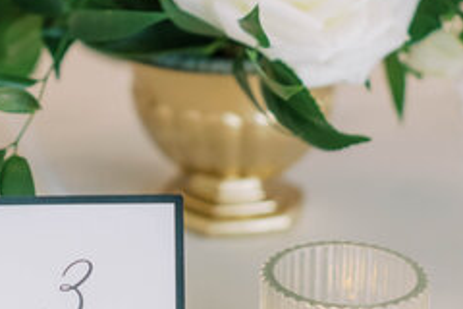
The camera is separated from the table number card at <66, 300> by 0.854 metres.
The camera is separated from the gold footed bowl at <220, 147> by 1.050 metres.
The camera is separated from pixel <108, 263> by 0.853 metres.
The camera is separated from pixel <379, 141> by 1.222 metres.
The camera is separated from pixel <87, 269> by 0.853 metres.
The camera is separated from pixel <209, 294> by 1.005 metres.
